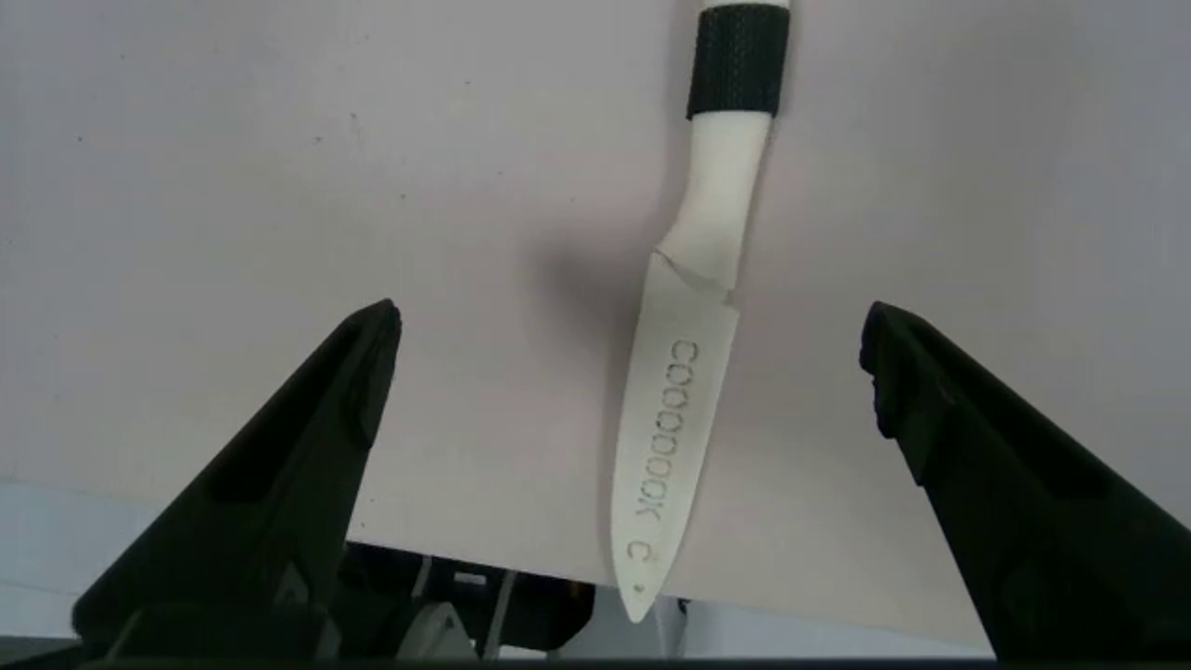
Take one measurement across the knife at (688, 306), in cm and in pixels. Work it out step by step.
Real size ≈ 2.5 cm
Endpoints: (644, 298), (737, 315)
Size in the image = sqrt((737 - 644)^2 + (315 - 298)^2) = 95 px
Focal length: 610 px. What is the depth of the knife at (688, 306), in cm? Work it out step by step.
Depth = focal length * real size / size in the image = 610 * 2.5 / 95 = 16.1 cm
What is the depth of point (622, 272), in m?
0.165
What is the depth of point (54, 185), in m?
0.177
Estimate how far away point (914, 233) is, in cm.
15.5
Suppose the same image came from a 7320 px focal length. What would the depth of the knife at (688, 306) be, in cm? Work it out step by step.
Depth = focal length * real size / size in the image = 7320 * 2.5 / 95 = 192.6 cm
